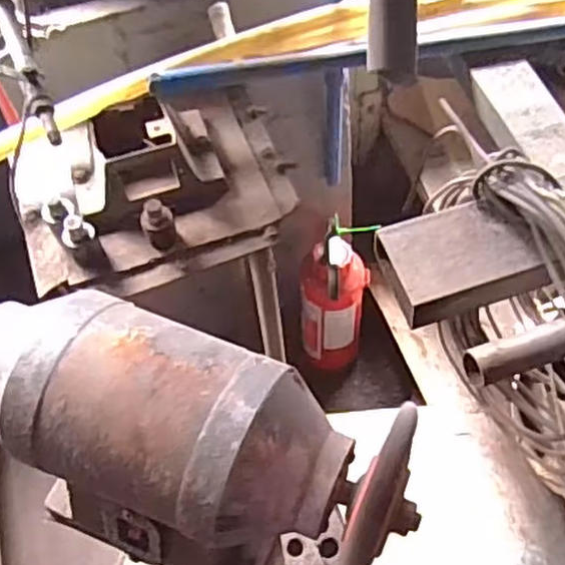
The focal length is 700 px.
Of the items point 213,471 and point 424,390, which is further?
point 424,390

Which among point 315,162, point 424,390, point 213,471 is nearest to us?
point 213,471

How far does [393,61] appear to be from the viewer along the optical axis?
0.52 meters

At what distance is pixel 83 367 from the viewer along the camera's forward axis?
0.44 meters

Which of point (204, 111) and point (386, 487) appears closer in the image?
point (386, 487)

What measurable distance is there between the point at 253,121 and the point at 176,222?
0.663 ft

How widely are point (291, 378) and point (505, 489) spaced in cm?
106.6

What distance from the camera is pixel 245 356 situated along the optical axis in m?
0.46

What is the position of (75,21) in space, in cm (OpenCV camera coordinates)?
(-26.8, -34.0, 96.3)

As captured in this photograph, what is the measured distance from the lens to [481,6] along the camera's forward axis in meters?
0.94

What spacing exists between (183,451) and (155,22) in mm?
748

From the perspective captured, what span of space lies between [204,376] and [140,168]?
50.2 centimetres

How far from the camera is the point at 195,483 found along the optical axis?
1.338 feet

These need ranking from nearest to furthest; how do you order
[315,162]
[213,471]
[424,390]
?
[213,471]
[315,162]
[424,390]

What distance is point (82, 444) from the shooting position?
43.2cm

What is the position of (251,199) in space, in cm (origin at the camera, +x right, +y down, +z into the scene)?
(-3.7, -10.4, 91.4)

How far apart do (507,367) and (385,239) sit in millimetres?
176

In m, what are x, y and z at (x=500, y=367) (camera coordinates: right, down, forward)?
(0.205, 0.080, 0.640)

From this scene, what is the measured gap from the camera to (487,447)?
139.5 centimetres

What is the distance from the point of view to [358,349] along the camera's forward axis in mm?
1603

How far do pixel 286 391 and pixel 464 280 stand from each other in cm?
30.3

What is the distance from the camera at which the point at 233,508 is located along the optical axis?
41.1 cm
